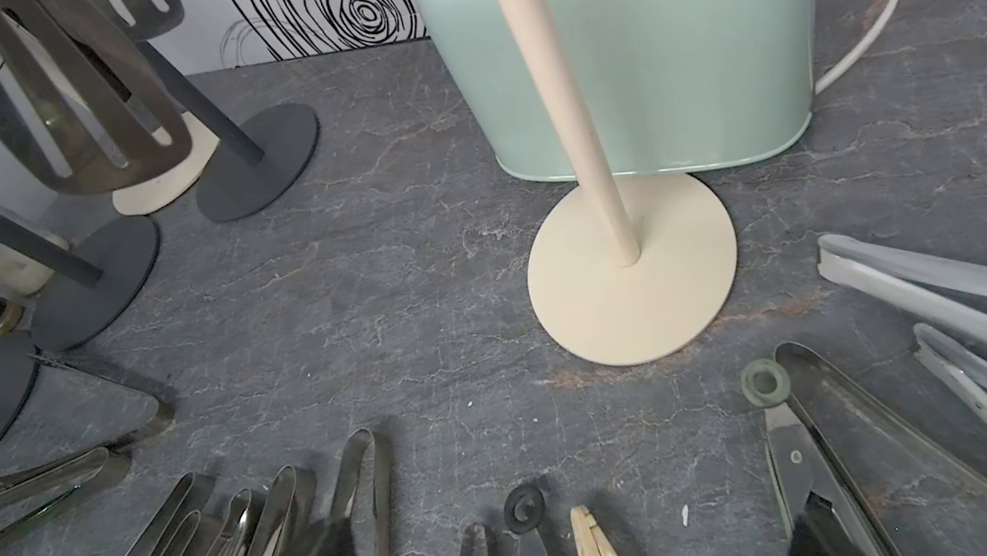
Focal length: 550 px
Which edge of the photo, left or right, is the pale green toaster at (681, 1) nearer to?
right
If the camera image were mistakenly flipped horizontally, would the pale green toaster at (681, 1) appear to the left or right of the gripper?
left
